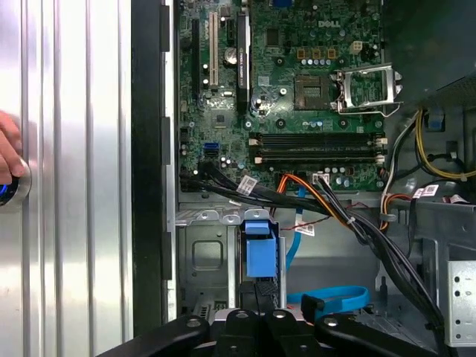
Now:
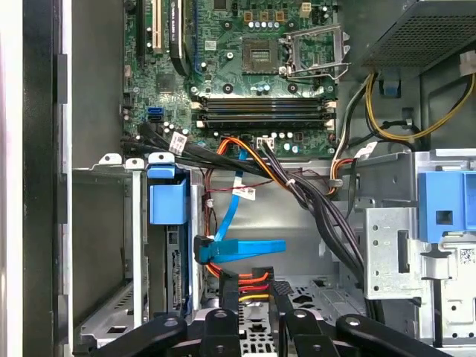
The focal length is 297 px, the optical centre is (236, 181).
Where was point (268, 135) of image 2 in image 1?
[323, 171]
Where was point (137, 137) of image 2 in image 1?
[195, 172]
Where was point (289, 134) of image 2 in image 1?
[342, 169]
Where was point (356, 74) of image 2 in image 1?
[405, 109]
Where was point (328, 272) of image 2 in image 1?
[374, 299]
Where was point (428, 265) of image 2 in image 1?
out of view
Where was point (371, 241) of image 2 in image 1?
[453, 292]
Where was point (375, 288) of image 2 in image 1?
[457, 336]
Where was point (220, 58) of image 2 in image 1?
[273, 94]
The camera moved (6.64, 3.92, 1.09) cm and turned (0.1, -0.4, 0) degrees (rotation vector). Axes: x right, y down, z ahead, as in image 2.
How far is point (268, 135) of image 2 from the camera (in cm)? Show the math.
In image 1: (323, 171)
Lens distortion: small
Without the rotation = (323, 171) rotated by (-0.1, 0.4, 0) degrees = (325, 171)
Disparity in x = 325 − 268 = 57 px
Pixels from centre = 325 − 236 = 89 px
Depth = (focal length × move right − pixels from centre × move ahead) ÷ disparity = (297 × 6.64 − 89 × 1.09) ÷ 57 = (1972.08 − 97.01) ÷ 57 = 1875.07 ÷ 57 = 32.9 cm
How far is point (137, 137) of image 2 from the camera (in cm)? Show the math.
In image 1: (195, 172)
Lens distortion: small
Without the rotation = (195, 172) rotated by (-0.1, 0.4, 0) degrees = (197, 173)
Disparity in x = 197 − 137 = 60 px
Pixels from centre = 197 − 236 = -39 px
Depth = (focal length × move right − pixels from centre × move ahead) ÷ disparity = (297 × 6.64 − (-39) × 1.09) ÷ 60 = (1972.08 − (-42.51)) ÷ 60 = 2014.59 ÷ 60 = 33.6 cm
